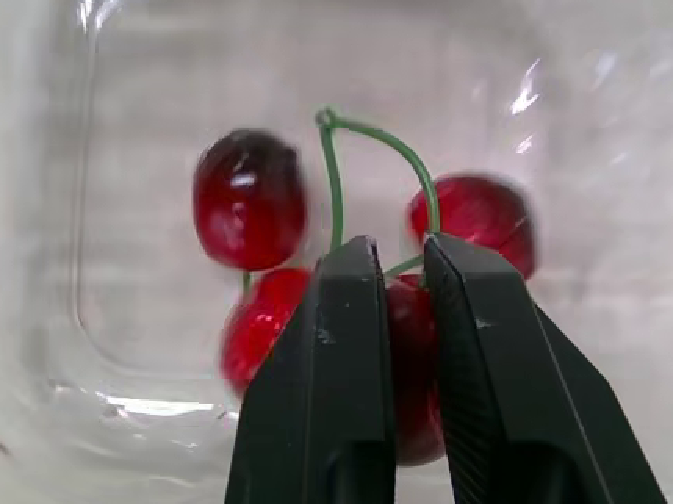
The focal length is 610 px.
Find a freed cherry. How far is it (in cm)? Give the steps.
Pixel: (263, 312)
Edges: (224, 375), (290, 268)
Span in the image = sqrt((290 - 224)**2 + (375 - 268)**2) = 126 px
Real span ~ 2.8 cm
Depth = focal length * real span / span in the image = 610 * 2.8 / 126 = 13.6 cm
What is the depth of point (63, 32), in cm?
15.0
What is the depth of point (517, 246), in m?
0.146
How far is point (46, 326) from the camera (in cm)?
15.3
